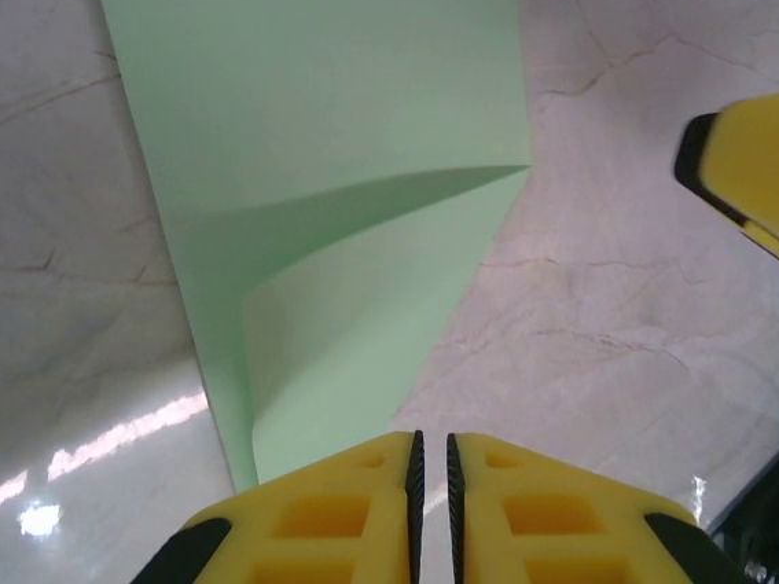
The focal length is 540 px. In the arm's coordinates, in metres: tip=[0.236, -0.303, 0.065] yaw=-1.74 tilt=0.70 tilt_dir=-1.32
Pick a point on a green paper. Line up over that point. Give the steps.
Green paper: at (323, 76)
Going straight down, the gripper lands at: (314, 374)
Error right in the picture ≈ 0.004 m
Error up in the picture ≈ 0.069 m
Picture right, in the arm's axes = (cos(yaw), sin(yaw)) = (cos(-1.74), sin(-1.74)) = (-0.168, -0.986)
Picture up, in the arm's axes = (-sin(yaw), cos(yaw)) = (0.986, -0.168)
Move = error right × picture right + error up × picture up = 0.004 × (-0.168, -0.986) + 0.069 × (0.986, -0.168) = (0.067, -0.016) m
Goal = tip + move = (0.236, -0.303) + (0.067, -0.016) = (0.303, -0.319) m
Length of the move = √(0.067² + (-0.016)²) = 0.069 m
Lined up before moving (within 0.02 m)? 0.069 ≥ 0.02, so no
